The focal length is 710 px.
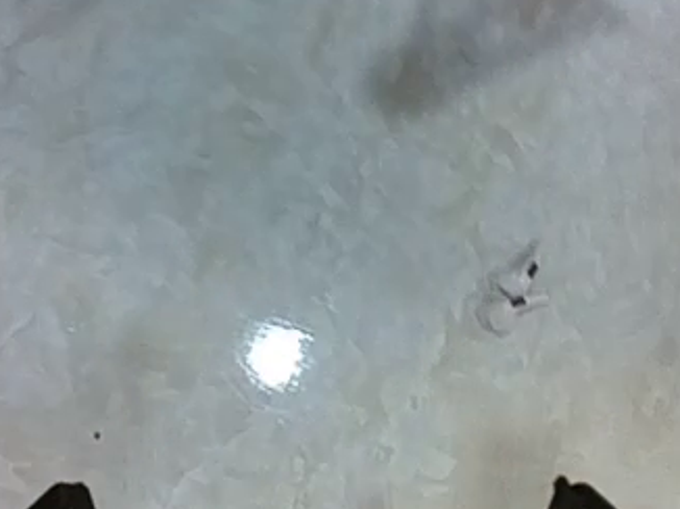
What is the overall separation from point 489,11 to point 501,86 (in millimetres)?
48

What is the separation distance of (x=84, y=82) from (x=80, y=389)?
0.172 metres

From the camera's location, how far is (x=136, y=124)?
0.372m

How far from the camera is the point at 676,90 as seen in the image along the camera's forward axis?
36.6cm

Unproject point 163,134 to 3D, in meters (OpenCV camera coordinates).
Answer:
(-0.095, -0.063, 0.370)

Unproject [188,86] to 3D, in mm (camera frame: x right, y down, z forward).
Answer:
(-83, -91, 376)

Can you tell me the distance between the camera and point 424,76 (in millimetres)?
372

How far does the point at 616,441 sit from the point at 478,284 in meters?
0.105

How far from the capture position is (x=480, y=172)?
0.359m

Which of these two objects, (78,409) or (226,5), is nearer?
(78,409)

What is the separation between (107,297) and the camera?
0.351 metres

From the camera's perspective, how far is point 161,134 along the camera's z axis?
0.370 m

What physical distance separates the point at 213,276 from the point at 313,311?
2.09 inches

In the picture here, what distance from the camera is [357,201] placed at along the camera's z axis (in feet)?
1.174

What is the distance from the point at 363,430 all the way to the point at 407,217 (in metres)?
0.107

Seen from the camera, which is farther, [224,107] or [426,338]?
[224,107]

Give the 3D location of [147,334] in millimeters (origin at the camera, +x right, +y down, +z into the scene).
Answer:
(-96, 41, 346)

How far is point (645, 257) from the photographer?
346mm

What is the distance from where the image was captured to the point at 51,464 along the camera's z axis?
0.332 meters

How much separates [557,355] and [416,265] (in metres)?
0.083
